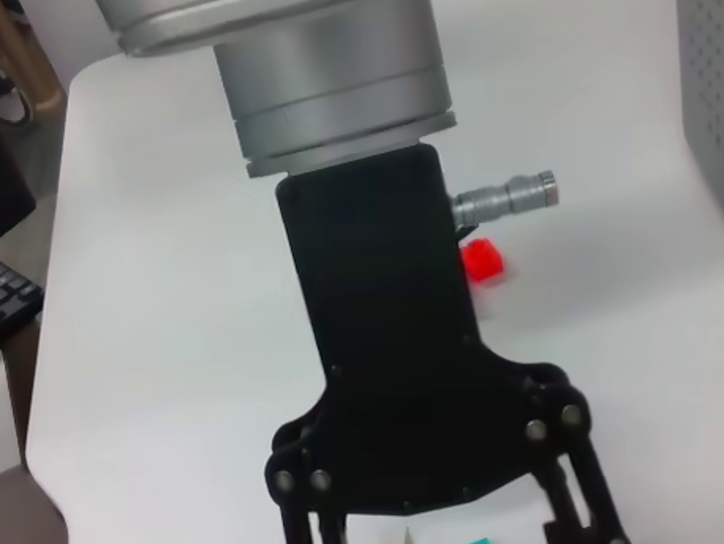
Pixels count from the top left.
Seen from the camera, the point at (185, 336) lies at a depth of 18 inches.
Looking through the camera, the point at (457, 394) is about 9 inches away.
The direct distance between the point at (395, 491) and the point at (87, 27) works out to 24 inches.
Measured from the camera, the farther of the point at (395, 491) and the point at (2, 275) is the point at (2, 275).
